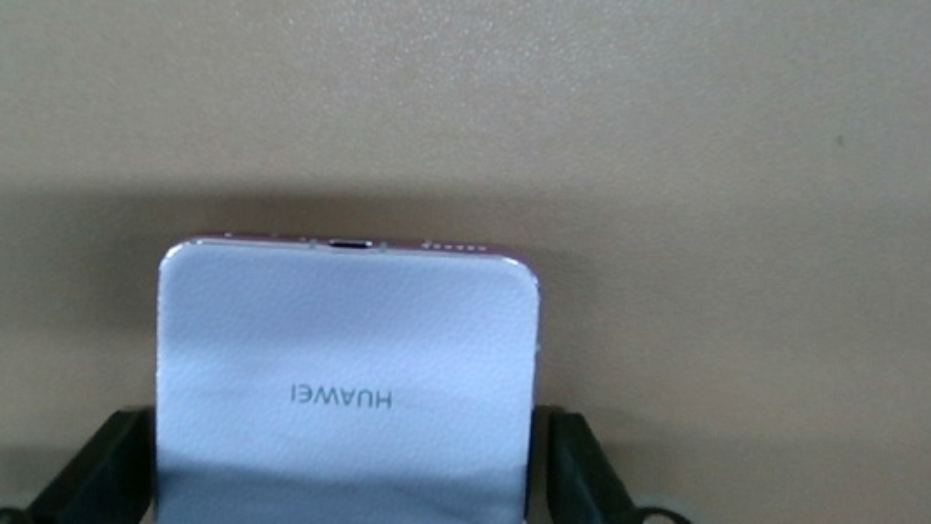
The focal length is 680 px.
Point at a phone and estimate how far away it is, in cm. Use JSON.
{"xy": [345, 382], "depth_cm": 13.0}
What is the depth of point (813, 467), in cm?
14.7
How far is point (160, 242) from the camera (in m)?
0.143
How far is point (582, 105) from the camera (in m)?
0.142
